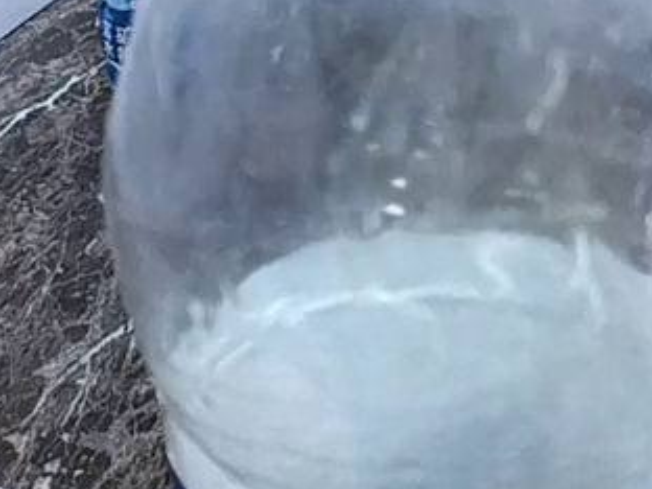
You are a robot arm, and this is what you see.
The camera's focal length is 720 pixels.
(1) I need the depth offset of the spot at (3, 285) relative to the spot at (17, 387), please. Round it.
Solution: 6 cm.
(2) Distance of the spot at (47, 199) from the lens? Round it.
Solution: 54 cm.
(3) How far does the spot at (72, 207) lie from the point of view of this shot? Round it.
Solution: 53 cm.
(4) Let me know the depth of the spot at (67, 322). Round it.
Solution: 45 cm.
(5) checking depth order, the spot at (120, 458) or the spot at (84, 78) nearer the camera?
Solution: The spot at (120, 458).
